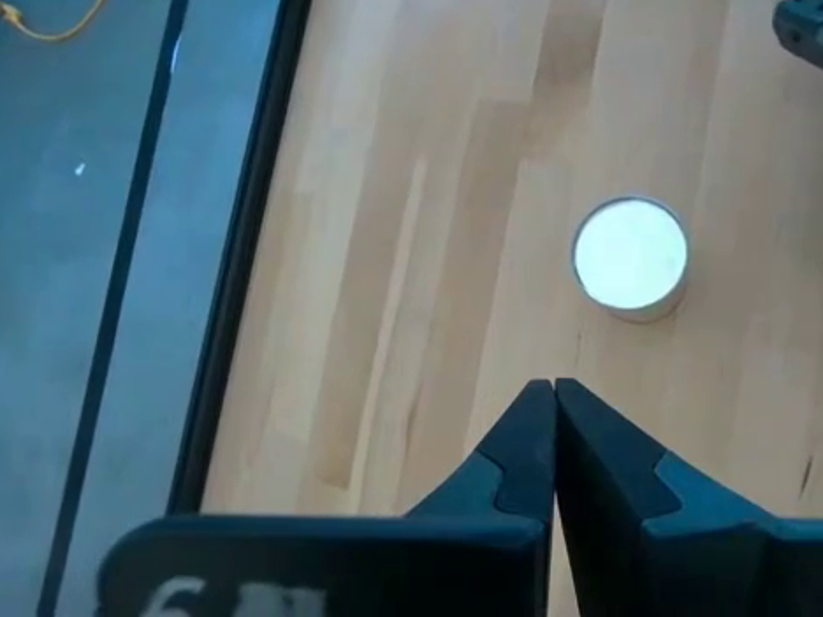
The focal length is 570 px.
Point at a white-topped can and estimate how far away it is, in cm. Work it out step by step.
Position in the image: (633, 257)
Edges: (572, 259), (688, 259)
Size in the image = 688 - 572 = 116 px
Real size: about 6.6 cm
Depth = focal length * real size / size in the image = 570 * 6.6 / 116 = 32.4 cm
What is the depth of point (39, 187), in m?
1.855
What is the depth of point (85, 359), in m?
1.710
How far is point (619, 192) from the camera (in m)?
0.433
